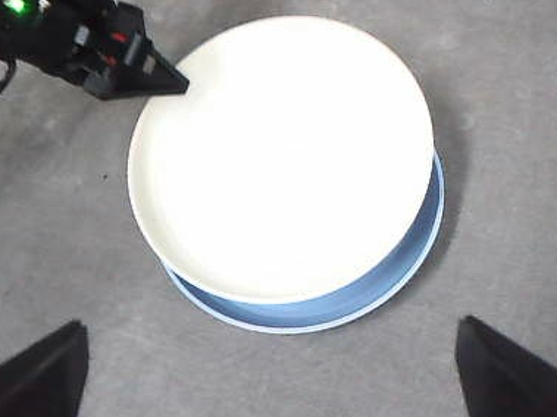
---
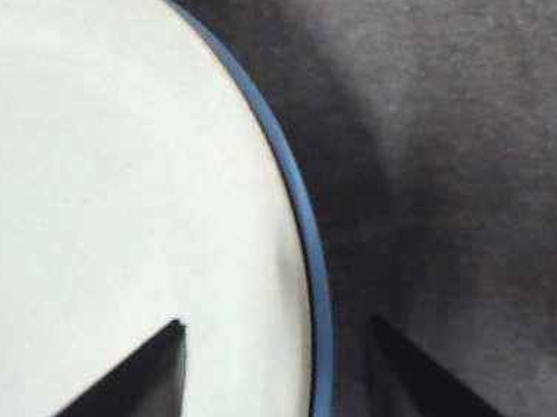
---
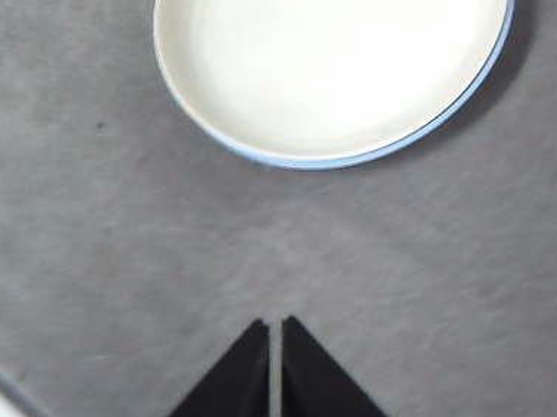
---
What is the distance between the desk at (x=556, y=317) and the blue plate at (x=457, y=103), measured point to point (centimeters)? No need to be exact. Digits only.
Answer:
11
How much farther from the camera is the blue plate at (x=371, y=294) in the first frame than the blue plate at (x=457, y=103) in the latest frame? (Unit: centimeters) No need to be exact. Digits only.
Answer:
7
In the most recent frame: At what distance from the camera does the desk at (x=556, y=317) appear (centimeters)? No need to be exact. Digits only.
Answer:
31
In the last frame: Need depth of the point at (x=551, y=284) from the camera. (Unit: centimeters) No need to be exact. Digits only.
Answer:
32
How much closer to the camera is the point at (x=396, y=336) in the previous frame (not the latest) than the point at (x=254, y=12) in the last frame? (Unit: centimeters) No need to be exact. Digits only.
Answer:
30
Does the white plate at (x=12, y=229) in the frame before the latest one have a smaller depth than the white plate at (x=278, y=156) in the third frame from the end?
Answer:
yes
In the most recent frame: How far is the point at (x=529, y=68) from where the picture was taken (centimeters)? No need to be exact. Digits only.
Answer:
36
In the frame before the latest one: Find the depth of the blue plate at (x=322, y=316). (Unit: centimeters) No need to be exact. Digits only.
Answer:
13
